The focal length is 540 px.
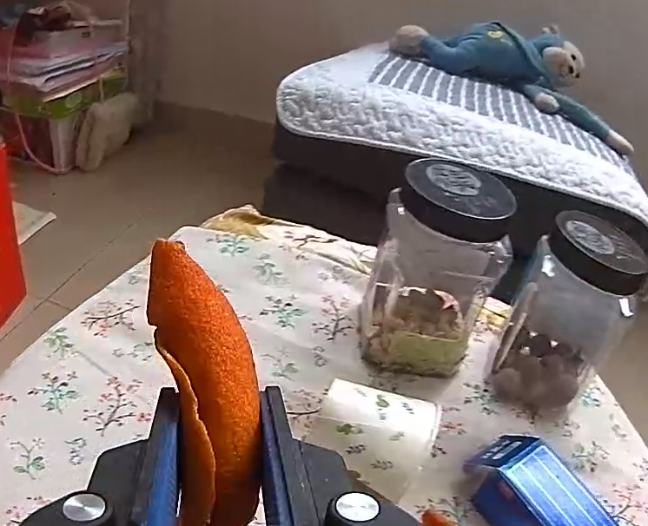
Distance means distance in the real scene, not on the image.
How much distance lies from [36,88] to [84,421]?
88.2 cm

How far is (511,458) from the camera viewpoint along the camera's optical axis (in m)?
0.355

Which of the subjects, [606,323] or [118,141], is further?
[118,141]

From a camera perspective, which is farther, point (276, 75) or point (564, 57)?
point (276, 75)

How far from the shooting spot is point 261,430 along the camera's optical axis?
0.103 meters

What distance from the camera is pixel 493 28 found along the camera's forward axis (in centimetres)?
88.1

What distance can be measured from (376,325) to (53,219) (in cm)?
82.1

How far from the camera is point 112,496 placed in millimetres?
78

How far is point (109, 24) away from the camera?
43.91 inches

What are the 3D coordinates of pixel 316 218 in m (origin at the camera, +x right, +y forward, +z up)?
(-0.010, 0.749, 0.062)

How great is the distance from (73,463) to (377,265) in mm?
282

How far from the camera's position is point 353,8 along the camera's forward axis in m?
1.157

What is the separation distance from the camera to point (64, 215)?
102.0 centimetres

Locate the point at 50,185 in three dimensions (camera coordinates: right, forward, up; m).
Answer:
(-0.619, 1.107, 0.184)

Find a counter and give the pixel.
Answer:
[145, 300]

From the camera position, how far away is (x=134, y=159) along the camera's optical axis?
1.266 m

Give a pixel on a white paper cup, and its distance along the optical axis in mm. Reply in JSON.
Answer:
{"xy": [375, 426], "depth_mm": 346}

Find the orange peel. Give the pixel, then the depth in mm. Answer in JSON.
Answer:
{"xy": [210, 396], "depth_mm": 101}

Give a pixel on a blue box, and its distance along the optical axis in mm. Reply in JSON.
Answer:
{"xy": [545, 500], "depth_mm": 326}

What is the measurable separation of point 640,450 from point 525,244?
12.77 inches

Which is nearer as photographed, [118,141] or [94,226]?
[94,226]
